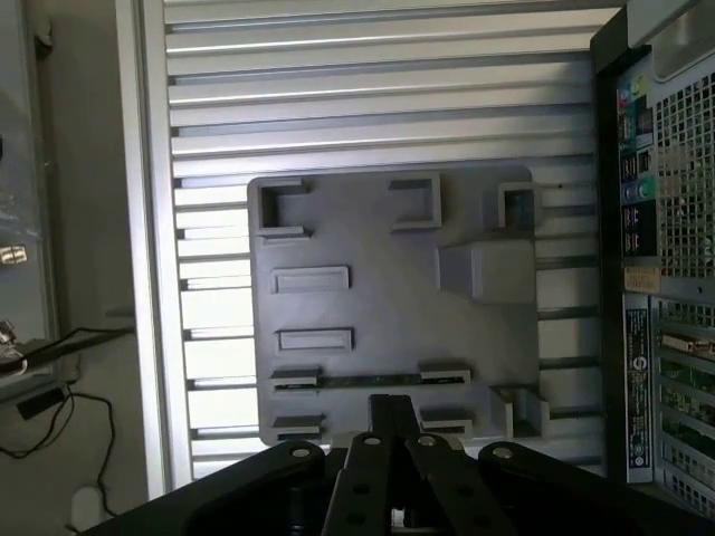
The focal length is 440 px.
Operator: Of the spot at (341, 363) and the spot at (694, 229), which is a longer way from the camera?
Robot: The spot at (341, 363) sits farther back.
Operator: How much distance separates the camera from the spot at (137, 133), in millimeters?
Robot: It's about 343 mm away.
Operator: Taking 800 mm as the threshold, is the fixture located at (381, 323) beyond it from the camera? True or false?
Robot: false
